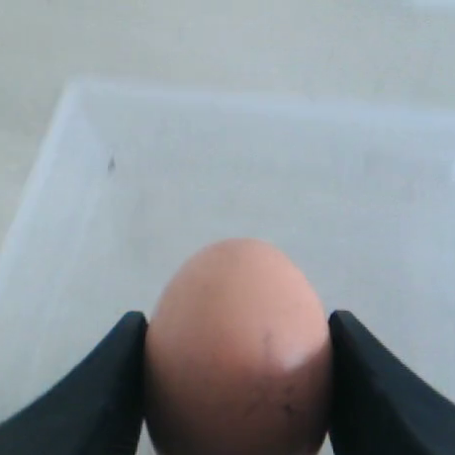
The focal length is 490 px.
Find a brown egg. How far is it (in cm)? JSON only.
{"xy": [238, 358], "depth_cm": 9.1}
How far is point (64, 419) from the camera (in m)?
0.074
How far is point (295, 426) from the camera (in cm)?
9.3
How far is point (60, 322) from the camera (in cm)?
28.7
